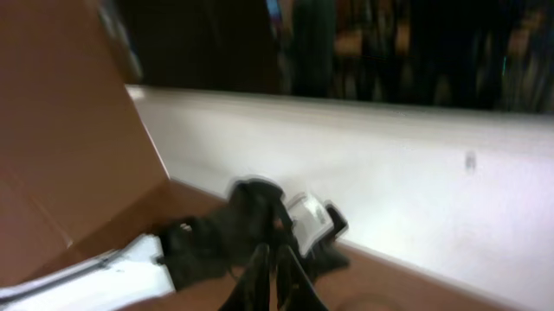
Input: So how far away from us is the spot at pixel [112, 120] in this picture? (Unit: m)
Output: 1.007m.
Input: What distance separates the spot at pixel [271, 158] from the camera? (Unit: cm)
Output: Somewhere near 76.7cm.
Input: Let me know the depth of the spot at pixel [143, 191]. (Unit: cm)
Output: 114.7cm or so.
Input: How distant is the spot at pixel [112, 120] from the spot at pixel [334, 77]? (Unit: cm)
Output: Somewhere around 78.7cm.
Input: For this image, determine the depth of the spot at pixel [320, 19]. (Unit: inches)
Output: 30.4in.
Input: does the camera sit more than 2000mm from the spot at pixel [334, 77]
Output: No.
